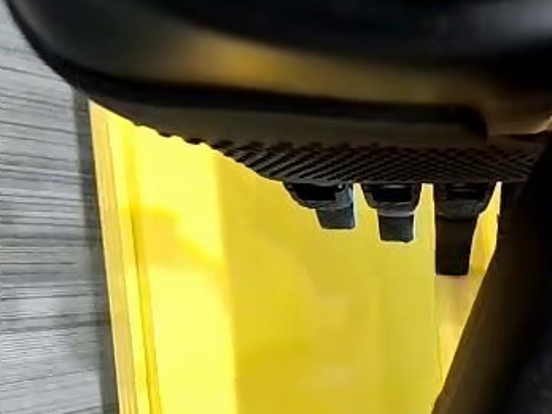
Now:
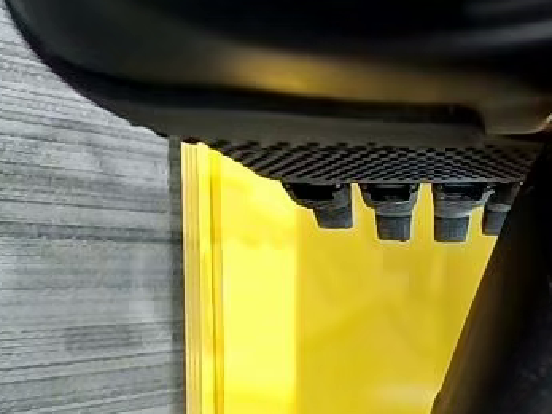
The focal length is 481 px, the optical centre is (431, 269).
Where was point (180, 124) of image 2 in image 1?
on the gripper
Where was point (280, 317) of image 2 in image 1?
[209, 394]
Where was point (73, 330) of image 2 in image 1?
out of view
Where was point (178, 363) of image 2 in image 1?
out of view
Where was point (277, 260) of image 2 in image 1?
[201, 335]
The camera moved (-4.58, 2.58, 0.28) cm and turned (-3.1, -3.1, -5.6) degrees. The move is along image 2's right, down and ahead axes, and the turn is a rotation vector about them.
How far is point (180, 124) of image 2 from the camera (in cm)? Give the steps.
Same point in image 1: it moves with the camera, so can't triangulate
Depth by eye ≈ 6.6 cm
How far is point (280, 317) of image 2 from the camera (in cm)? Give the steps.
Same point in image 1: (209, 394)
Lens distortion: small
Without the rotation = (209, 394) rotated by (3.1, 3.1, 5.6) degrees = (233, 344)
Disparity in x = 233 - 280 = -47 px
Pixels from centre = 233 - 431 = -198 px
Depth = (focal length × move right - pixels from centre × move ahead) / disparity = (481 × (-4.58) - (-198) × 0.28) / (-47) = (-2202.98 - (-55.44)) / (-47) = -2147.54 / (-47) = 45.7 cm
